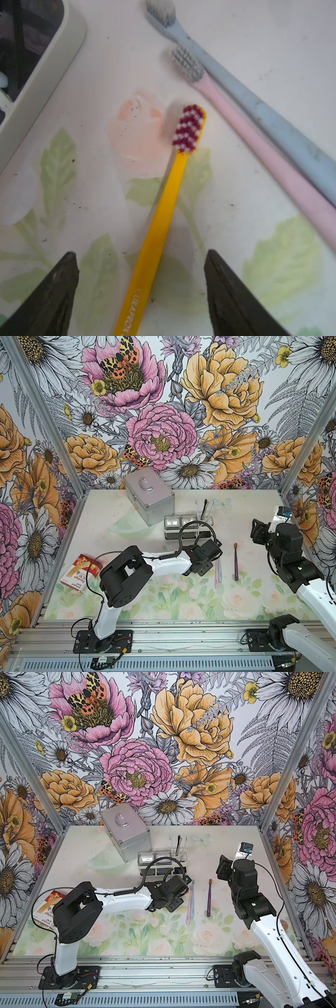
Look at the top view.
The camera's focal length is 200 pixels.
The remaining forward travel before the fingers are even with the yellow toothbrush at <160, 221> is 0.02m.
